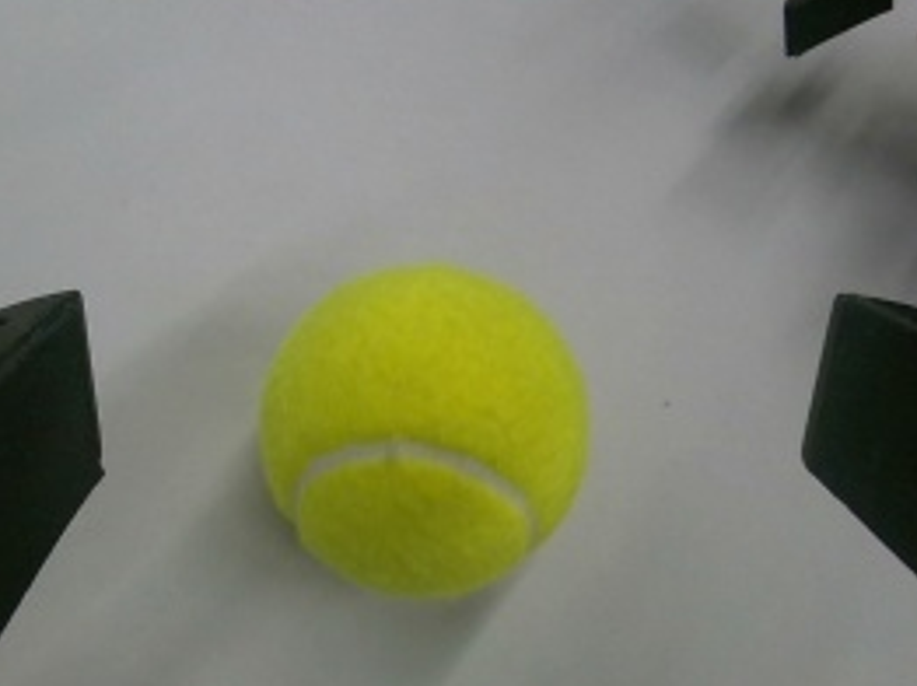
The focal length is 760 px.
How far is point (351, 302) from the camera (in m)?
0.14
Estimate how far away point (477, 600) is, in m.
0.18
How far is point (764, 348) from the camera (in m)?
0.25
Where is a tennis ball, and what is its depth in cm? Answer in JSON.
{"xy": [425, 397], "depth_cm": 12.7}
